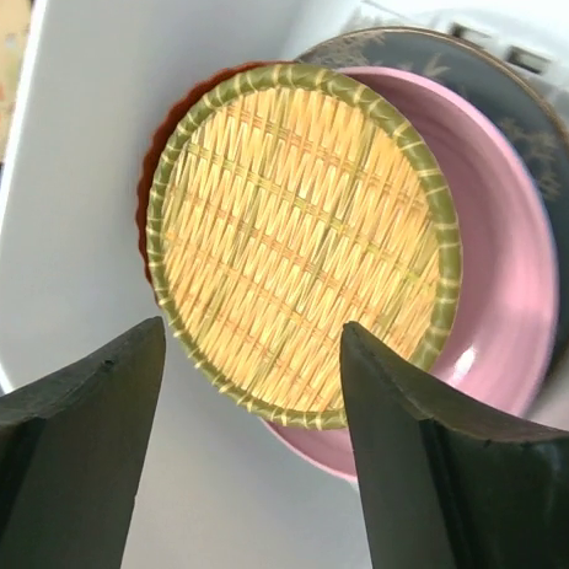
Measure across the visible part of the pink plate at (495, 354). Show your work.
True size ~ 13.7 cm
Edge pixels: (424, 77), (524, 410)
Size in pixels = sqrt((524 - 424)**2 + (410 - 77)**2) = 348 px
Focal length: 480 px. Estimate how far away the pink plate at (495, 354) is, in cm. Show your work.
Distance from the camera = focal length * true size / size in pixels = 480 * 13.7 / 348 = 18.9 cm
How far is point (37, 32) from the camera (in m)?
0.22
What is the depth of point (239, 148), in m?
0.25
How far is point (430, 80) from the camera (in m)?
0.20
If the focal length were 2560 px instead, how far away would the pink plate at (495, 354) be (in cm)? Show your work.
Distance from the camera = focal length * true size / size in pixels = 2560 * 13.7 / 348 = 100.8 cm
